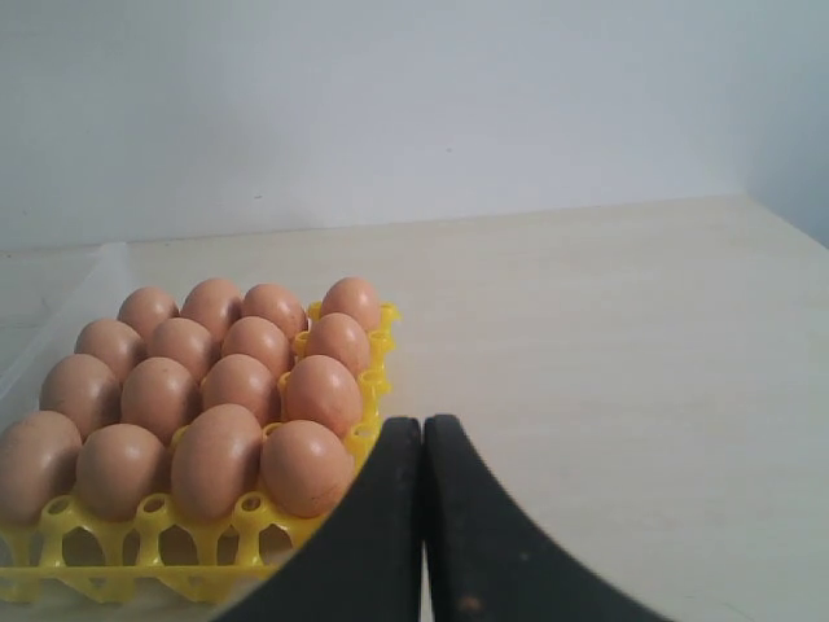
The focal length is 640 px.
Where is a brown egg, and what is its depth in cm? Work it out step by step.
Position in the image: (39, 446)
Opposite edges: (40, 411), (40, 512)
Apparent size = 512 − 411 = 101 px
Physical size ≈ 5.4 cm
Distance from the camera = focal length × physical size / apparent size = 640 × 5.4 / 101 = 34.2 cm
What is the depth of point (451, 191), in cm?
70.1
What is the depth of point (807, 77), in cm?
66.2
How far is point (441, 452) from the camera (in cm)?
10.0
